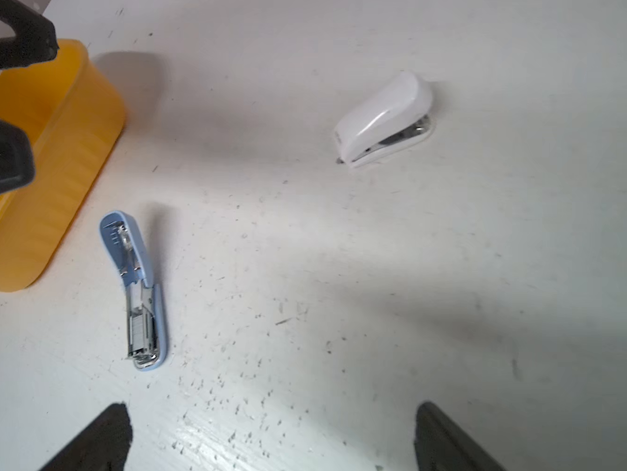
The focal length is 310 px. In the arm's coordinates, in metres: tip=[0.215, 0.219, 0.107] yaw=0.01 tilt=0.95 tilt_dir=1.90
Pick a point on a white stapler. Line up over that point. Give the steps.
White stapler: pixel (383, 118)
Spot straight below the gripper: (338, 403)
Offset right in the image ≈ 0.048 m
Offset up in the image ≈ 0.142 m
Image right, in the arm's axes = (cos(yaw), sin(yaw)) = (cos(0.01), sin(0.01)) = (1.000, 0.010)
Image up, in the arm's axes = (-sin(yaw), cos(yaw)) = (-0.010, 1.000)
Move = offset right * image right + offset up * image up = 0.048 * (1.000, 0.010) + 0.142 * (-0.010, 1.000) = (0.047, 0.142) m
Goal = tip + move = (0.215, 0.219) + (0.047, 0.142) = (0.262, 0.361) m
Length of the move = sqrt(0.047^2 + 0.142^2) = 0.150 m
Lined up before the move (within 0.02 m)? 0.150 >= 0.02, so no
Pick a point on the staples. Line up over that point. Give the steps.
Staples: pixel (143, 332)
Spot straight below the gripper: (338, 403)
Offset right in the image ≈ -0.129 m
Offset up in the image ≈ 0.040 m
Image right, in the arm's axes = (cos(yaw), sin(yaw)) = (cos(0.01), sin(0.01)) = (1.000, 0.010)
Image up, in the arm's axes = (-sin(yaw), cos(yaw)) = (-0.010, 1.000)
Move = offset right * image right + offset up * image up = -0.129 * (1.000, 0.010) + 0.040 * (-0.010, 1.000) = (-0.129, 0.039) m
Goal = tip + move = (0.215, 0.219) + (-0.129, 0.039) = (0.086, 0.258) m
Length of the move = sqrt((-0.129)^2 + 0.039^2) = 0.135 m
Lined up before the move (within 0.02 m)? 0.135 >= 0.02, so no
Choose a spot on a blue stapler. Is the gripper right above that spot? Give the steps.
Blue stapler: pixel (136, 293)
Spot straight below the gripper: (338, 403)
Offset right in the image ≈ -0.141 m
Offset up in the image ≈ 0.068 m
Image right, in the arm's axes = (cos(yaw), sin(yaw)) = (cos(0.01), sin(0.01)) = (1.000, 0.010)
Image up, in the arm's axes = (-sin(yaw), cos(yaw)) = (-0.010, 1.000)
Move = offset right * image right + offset up * image up = -0.141 * (1.000, 0.010) + 0.068 * (-0.010, 1.000) = (-0.142, 0.067) m
Goal = tip + move = (0.215, 0.219) + (-0.142, 0.067) = (0.073, 0.286) m
Length of the move = sqrt((-0.142)^2 + 0.067^2) = 0.157 m
Lined up (within 0.02 m)? 0.157 >= 0.02, so no
